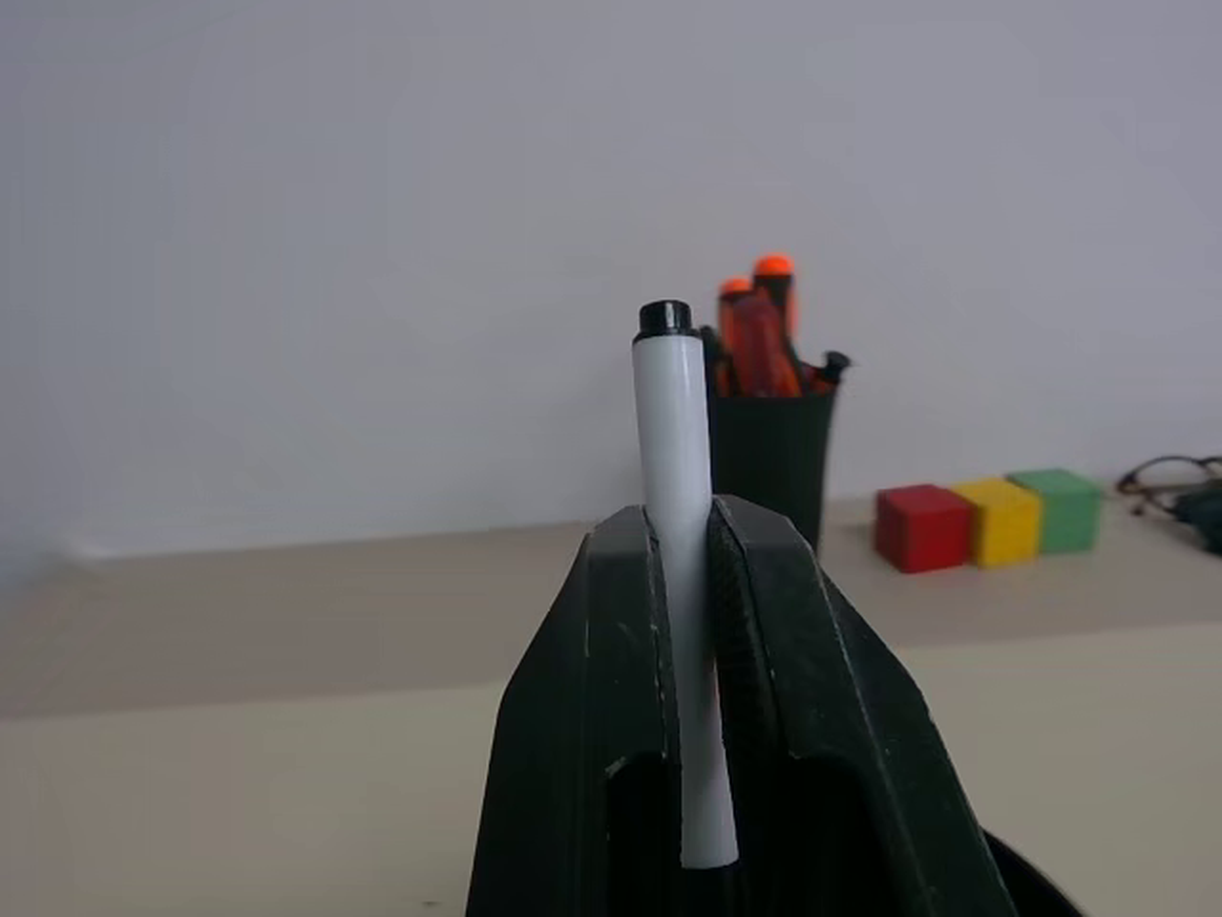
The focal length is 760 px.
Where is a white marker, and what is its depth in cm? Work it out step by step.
Pixel: (671, 497)
Opposite edges: (663, 302), (707, 868)
Size in pixels = √((707 − 663)² + (868 − 302)²) = 568 px
Physical size ≈ 7.1 cm
Distance from the camera = focal length × physical size / size in pixels = 760 × 7.1 / 568 = 9.5 cm
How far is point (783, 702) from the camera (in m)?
0.06
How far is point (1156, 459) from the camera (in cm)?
57.0
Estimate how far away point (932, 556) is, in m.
0.47
